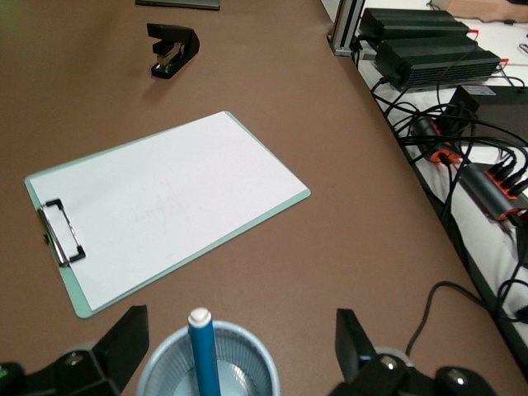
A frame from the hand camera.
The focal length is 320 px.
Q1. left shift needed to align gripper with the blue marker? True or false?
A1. True

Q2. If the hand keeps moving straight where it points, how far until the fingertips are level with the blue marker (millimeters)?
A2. Approximately 40 millimetres

